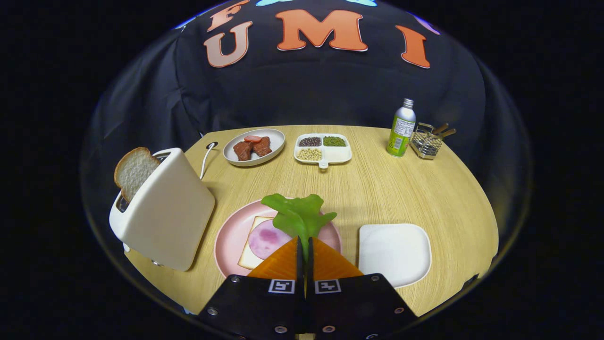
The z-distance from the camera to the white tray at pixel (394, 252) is 19.0 cm.
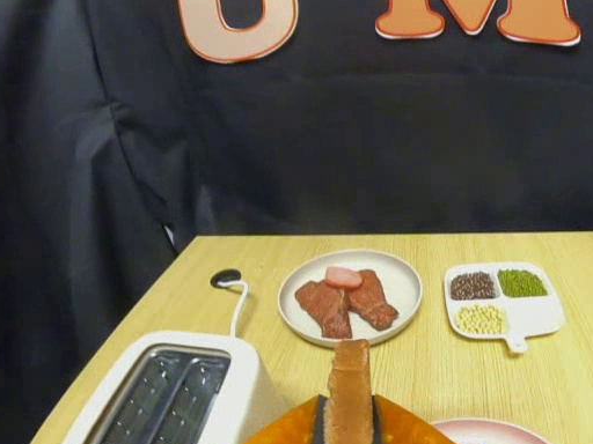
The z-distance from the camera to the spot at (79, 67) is 72.6 cm.
